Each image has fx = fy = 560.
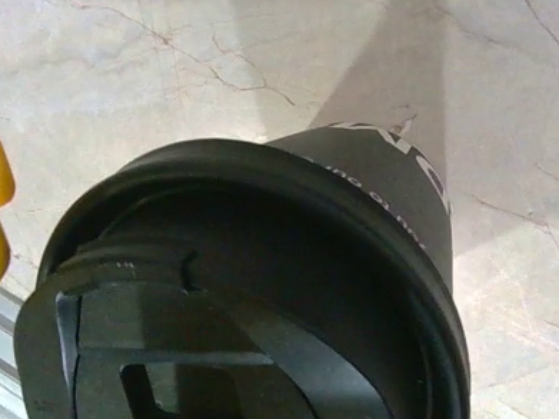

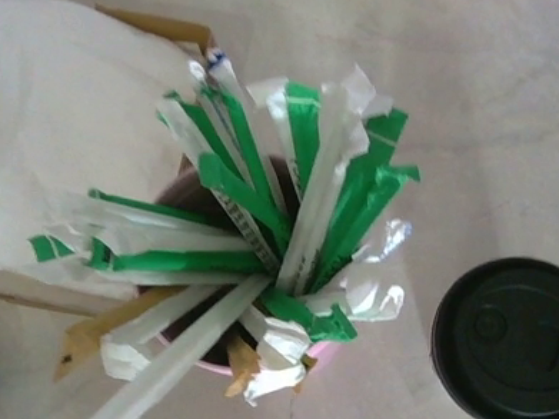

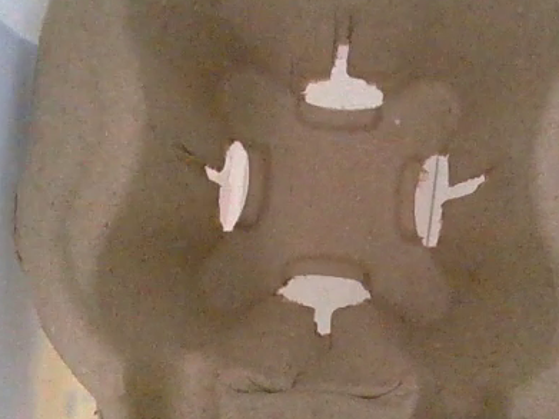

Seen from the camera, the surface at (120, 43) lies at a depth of 3.9 in.
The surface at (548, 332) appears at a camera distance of 3.5 in.
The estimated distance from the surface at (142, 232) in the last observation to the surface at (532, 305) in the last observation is 2.8 in.
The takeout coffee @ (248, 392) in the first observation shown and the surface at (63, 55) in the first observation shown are 7.3 in apart.
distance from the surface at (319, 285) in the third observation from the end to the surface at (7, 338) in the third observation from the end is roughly 10.5 in
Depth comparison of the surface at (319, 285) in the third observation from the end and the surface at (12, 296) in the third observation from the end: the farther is the surface at (12, 296) in the third observation from the end.
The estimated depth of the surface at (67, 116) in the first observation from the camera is 9.2 in.
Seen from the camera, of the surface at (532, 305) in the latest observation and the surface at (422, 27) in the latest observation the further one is the surface at (422, 27) in the latest observation.
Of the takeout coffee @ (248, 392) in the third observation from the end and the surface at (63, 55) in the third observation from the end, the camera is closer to the takeout coffee @ (248, 392) in the third observation from the end.
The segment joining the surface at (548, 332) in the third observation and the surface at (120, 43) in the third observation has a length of 3.4 in.
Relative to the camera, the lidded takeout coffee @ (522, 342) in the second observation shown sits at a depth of 10.4 in.
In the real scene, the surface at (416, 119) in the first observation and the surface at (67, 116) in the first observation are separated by 5.5 in, point to point.
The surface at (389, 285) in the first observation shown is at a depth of 3.4 in.
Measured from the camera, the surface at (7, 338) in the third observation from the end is 11.6 in away.
